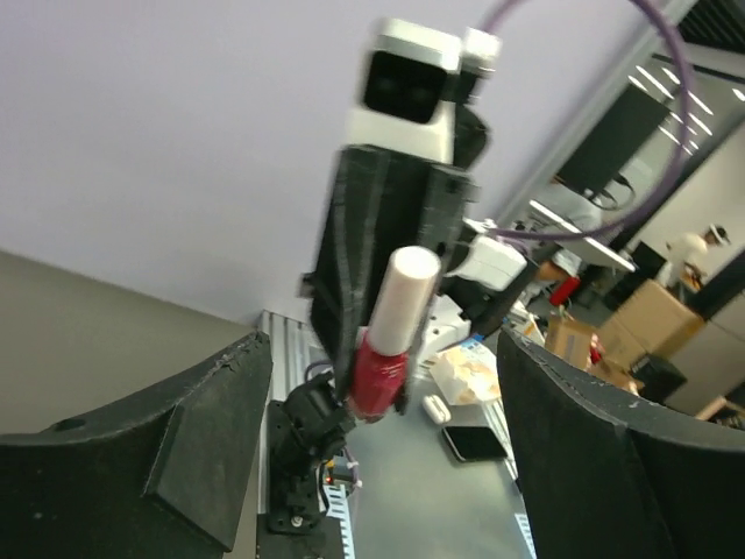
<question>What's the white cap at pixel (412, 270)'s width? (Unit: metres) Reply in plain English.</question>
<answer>Width-wise, the white cap at pixel (412, 270) comes in at 0.016 metres.</answer>
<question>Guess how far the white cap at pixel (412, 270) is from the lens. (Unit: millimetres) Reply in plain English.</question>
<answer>The white cap at pixel (412, 270) is at a depth of 143 millimetres.</answer>
